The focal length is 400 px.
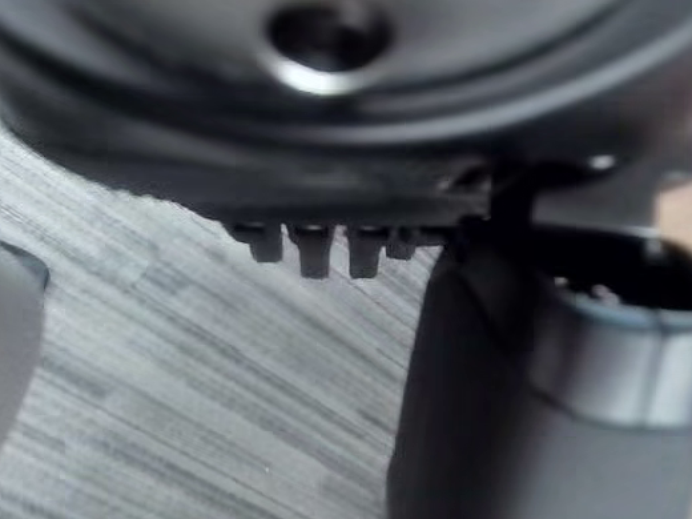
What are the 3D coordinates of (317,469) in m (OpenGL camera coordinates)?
(-0.046, -0.335, -0.626)

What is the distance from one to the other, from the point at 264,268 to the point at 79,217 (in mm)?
249

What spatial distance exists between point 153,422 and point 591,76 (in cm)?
61.9

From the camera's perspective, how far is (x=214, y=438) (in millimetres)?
565

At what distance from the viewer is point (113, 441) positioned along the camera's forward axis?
1.686ft

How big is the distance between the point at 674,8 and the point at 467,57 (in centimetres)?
2.0

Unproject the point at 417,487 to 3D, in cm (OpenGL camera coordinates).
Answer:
(1.1, -3.5, -6.1)

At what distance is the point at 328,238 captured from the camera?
0.412 feet

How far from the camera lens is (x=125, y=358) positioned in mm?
524

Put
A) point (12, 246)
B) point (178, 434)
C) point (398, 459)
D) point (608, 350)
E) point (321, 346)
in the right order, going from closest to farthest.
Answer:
point (608, 350)
point (398, 459)
point (12, 246)
point (178, 434)
point (321, 346)

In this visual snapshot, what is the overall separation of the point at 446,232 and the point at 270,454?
614mm

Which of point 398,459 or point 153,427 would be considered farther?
point 153,427

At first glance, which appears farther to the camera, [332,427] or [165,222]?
[332,427]

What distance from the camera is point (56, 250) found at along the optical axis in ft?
1.64

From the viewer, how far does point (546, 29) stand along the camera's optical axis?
1.68 inches

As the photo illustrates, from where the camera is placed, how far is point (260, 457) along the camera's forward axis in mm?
590

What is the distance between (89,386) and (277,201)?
57.2 cm

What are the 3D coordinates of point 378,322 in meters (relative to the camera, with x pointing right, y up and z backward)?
(0.056, -0.111, -0.681)

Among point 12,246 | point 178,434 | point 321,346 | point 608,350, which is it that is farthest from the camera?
point 321,346

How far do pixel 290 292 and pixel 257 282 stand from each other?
5.4cm

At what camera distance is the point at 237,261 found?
590mm

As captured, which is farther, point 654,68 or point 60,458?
point 60,458

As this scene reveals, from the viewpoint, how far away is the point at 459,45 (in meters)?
0.04
